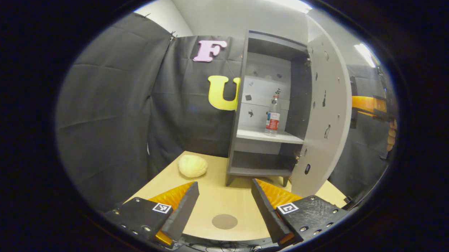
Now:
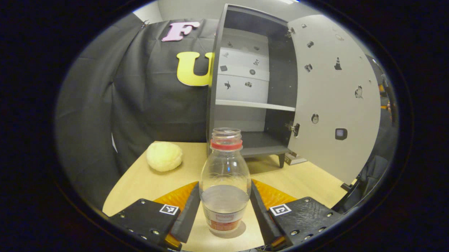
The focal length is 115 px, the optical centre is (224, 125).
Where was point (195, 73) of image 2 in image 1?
[224, 97]
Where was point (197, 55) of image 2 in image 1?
[226, 80]
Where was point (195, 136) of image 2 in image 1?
[220, 151]
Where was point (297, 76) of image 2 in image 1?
[310, 110]
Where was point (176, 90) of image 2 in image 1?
[207, 111]
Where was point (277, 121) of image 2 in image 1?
[289, 148]
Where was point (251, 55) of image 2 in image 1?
[274, 83]
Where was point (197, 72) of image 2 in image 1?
[226, 97]
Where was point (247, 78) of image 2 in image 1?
[269, 108]
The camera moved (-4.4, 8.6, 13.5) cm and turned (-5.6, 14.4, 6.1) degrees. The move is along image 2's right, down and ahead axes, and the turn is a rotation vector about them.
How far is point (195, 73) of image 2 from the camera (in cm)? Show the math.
Same point in image 1: (224, 97)
Lens distortion: too large to triangulate
Depth ~ 69.3 cm
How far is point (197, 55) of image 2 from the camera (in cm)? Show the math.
Same point in image 1: (226, 80)
Lens distortion: too large to triangulate
Depth ~ 66.6 cm
